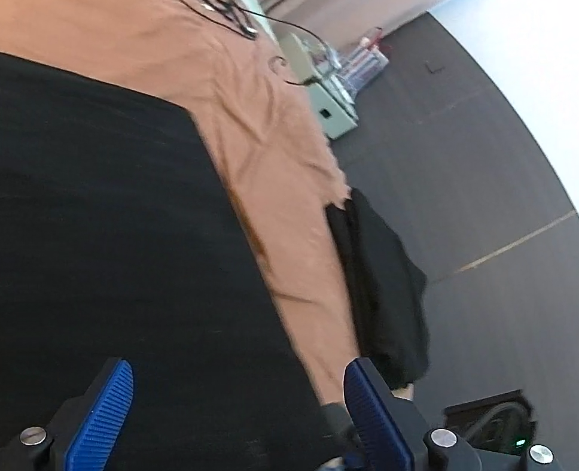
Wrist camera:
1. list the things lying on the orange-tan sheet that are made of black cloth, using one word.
fabric
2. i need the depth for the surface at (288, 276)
About 43.1 centimetres
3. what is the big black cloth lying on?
an orange-tan sheet
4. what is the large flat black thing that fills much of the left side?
a piece of black cloth
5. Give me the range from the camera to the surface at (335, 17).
About 155.2 centimetres
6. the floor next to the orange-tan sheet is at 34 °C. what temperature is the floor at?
the floor is at 34 °C.
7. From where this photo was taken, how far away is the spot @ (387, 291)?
About 54.5 centimetres
